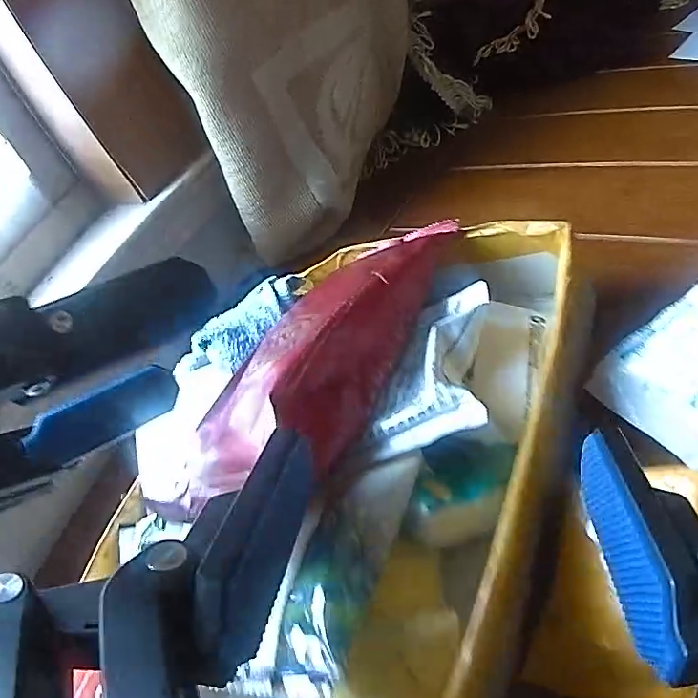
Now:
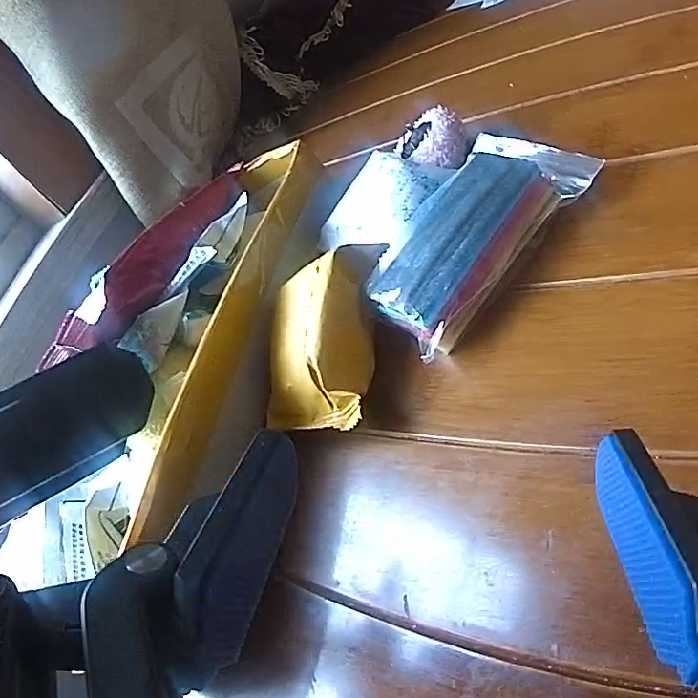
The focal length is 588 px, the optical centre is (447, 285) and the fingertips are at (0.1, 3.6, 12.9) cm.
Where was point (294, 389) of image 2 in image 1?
[615, 657]
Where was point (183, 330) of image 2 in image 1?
[417, 524]
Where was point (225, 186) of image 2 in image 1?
[434, 254]
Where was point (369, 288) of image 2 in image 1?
out of view
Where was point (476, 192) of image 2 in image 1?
out of view
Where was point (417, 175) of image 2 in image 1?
out of view
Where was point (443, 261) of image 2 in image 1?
out of view
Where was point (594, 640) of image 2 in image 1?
out of view
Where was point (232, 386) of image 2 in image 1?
[505, 630]
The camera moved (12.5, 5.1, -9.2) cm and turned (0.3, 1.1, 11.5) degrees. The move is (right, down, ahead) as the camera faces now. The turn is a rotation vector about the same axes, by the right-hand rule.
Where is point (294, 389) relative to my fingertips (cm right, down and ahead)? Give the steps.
Match in image 1: (615, 657)
Lens distortion: too large to triangulate
Depth by eye ≈ 22.7 cm
Right of the camera ≈ -6.1 cm
Down from the camera ≈ 4.1 cm
Offset = (right, down, depth) − fingertips = (-6.1, 4.1, 22.7) − (0.1, 3.6, 12.9) = (-6.2, 0.5, 9.8) cm
Between the fingers? no
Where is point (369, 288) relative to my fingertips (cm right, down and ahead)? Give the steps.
Match in image 1: out of view, so can't triangulate
Depth by eye ≈ 23.4 cm
Right of the camera = (x − centre x) × depth / focal length = (369 − 447) × 23.4 / 588 = -3.1 cm
Down from the camera = (y − centre y) × depth / focal length = (288 − 285) × 23.4 / 588 = 0.1 cm
Offset = (right, down, depth) − fingertips = (-3.1, 0.1, 23.4) − (0.1, 3.6, 12.9) = (-3.2, -3.5, 10.5) cm
Between the fingers? no
